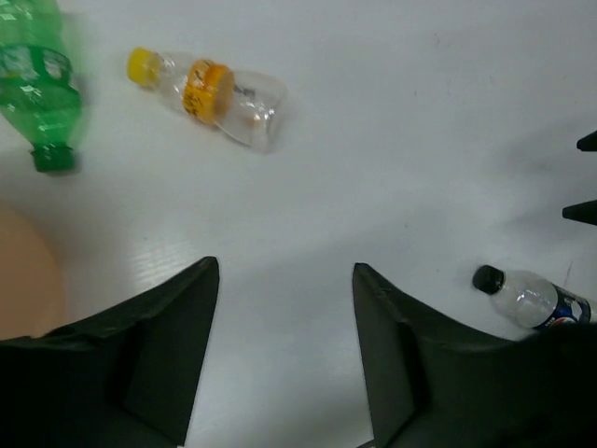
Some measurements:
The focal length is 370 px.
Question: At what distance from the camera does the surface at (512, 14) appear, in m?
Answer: About 0.488 m from the camera.

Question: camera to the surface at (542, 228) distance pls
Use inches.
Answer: Maybe 17.8 in.

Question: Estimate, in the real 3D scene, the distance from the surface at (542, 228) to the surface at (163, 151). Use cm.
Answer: About 45.3 cm apart.

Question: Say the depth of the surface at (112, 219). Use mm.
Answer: Its depth is about 339 mm.

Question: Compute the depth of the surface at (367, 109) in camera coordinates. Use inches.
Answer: About 16.4 in.

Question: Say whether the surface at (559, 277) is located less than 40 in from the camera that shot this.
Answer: yes

